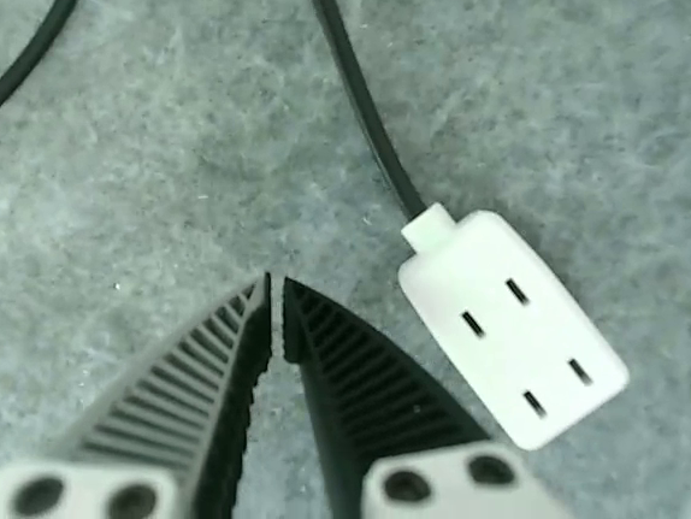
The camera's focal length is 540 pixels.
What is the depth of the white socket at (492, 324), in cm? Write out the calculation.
True size ≈ 3.0 cm
Edge pixels: (449, 358), (555, 276)
Size in pixels = √((555 - 449)² + (358 - 276)²) = 134 px
Depth = focal length × true size / size in pixels = 540 × 3.0 / 134 = 12.1 cm
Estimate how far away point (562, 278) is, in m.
0.143
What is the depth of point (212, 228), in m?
0.146
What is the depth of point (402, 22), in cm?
14.3
